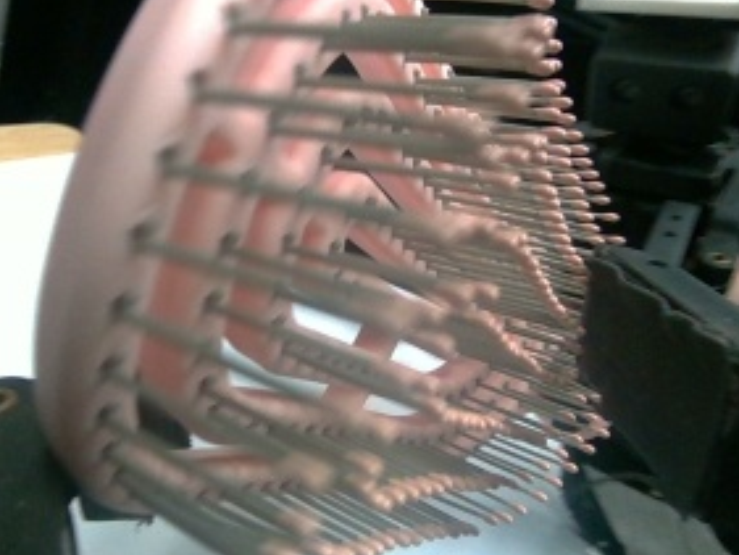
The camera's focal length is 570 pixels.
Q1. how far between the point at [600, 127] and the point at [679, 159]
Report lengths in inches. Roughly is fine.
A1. 1 inch

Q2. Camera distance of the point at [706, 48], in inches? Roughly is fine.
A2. Close to 7 inches.

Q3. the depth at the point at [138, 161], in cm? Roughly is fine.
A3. Its depth is about 5 centimetres.

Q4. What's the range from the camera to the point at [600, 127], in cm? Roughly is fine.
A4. Roughly 20 centimetres from the viewpoint.

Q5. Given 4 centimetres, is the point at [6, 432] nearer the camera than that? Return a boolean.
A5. False

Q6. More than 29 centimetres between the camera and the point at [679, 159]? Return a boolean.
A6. False

